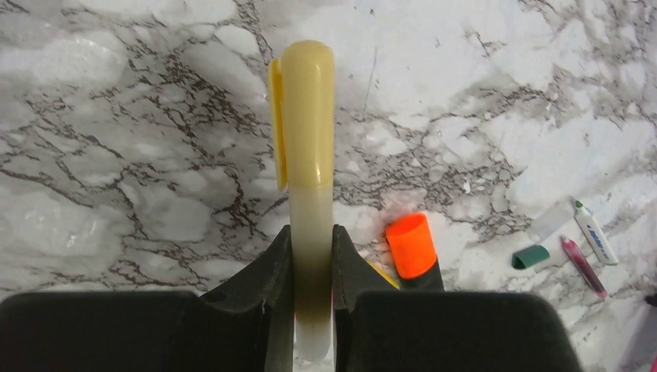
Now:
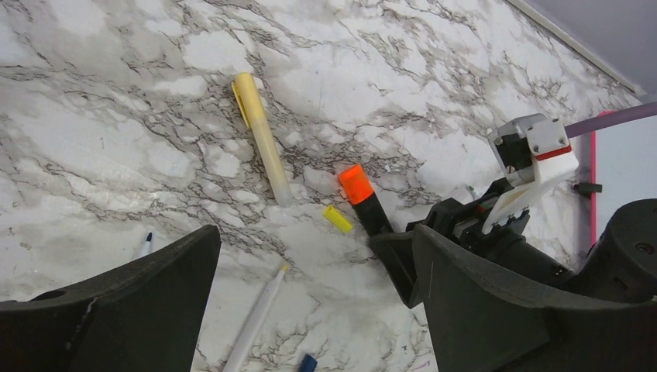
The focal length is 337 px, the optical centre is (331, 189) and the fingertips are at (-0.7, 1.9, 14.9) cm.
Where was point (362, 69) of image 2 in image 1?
[461, 1]
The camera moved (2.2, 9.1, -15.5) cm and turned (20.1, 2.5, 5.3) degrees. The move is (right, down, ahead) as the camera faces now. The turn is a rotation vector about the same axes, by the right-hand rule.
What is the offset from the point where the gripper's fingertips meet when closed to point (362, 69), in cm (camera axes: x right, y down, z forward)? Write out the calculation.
Same point in image 1: (461, 1)
Lens distortion: small
With the camera's turn undone = (461, 1) rotated by (-20.1, -2.5, -5.3) degrees = (420, 128)
Parallax in y = 128 − 69 = 59 px
Pixels from centre = 128 − 189 = -61 px
Depth = (focal length × move down − pixels from centre × move ahead) ÷ parallax = (337 × 9.1 − (-61) × (-15.5)) ÷ 59 = (3066.7 − 945.5) ÷ 59 = 2121.2 ÷ 59 = 36.0 cm
Right of the camera = (x − centre x) × depth ÷ focal length = (362 − 331) × 36.0 ÷ 337 = 3.3 cm
Down from the camera = (y − centre y) × depth ÷ focal length = (69 − 189) × 36.0 ÷ 337 = -12.8 cm
From the fingertips = (right, down, depth) − fingertips = (3.3, -12.8, 36.0) − (-0.7, 1.9, 14.9) = (4.0, -14.7, 21.1) cm
Between the fingers? no
